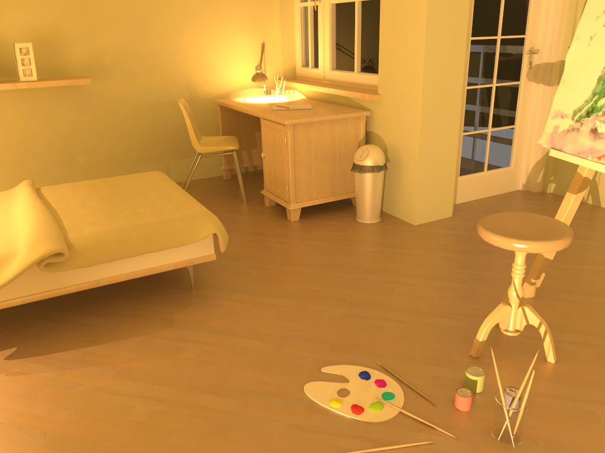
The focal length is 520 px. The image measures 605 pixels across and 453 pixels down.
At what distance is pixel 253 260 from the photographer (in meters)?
3.12

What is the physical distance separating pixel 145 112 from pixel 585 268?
138 inches

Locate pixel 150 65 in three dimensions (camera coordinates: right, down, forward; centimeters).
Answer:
(-126, -134, 435)

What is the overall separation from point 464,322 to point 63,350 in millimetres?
1794

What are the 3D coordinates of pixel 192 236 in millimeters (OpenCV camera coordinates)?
(-535, 50, 2557)

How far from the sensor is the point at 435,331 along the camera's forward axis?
235cm

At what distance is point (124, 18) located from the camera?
13.6 feet

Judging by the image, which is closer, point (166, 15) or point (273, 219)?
point (273, 219)

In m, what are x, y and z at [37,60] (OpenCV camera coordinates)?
(-2.00, -1.26, 3.95)

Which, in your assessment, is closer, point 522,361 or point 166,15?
point 522,361

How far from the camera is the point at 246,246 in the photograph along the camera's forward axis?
3.32 m

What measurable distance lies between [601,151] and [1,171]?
4041mm

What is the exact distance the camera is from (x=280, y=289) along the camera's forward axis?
2.76 m

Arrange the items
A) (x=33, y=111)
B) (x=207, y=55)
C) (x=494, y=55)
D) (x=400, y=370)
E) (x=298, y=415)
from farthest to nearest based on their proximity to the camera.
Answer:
(x=207, y=55), (x=33, y=111), (x=494, y=55), (x=400, y=370), (x=298, y=415)

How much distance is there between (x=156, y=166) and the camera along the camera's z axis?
15.2ft

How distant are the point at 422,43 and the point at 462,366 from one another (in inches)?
79.2

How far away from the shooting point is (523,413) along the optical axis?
5.42 feet

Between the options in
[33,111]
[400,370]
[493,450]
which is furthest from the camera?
[33,111]

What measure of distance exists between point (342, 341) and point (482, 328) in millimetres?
586

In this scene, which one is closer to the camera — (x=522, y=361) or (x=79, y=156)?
(x=522, y=361)

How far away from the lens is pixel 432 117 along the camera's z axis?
11.1 feet

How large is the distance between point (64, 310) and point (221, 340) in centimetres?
88

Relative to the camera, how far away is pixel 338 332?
2.36m
